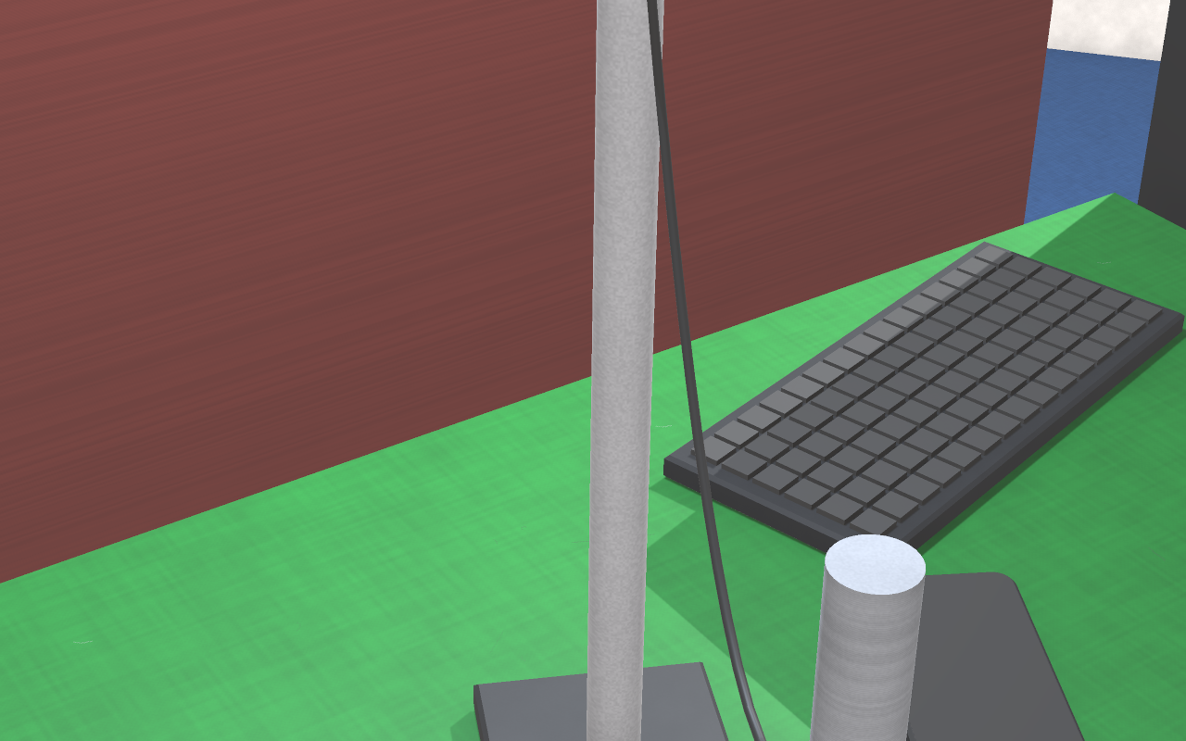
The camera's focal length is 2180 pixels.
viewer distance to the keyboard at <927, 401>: 112 cm
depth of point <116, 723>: 93 cm
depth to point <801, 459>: 107 cm
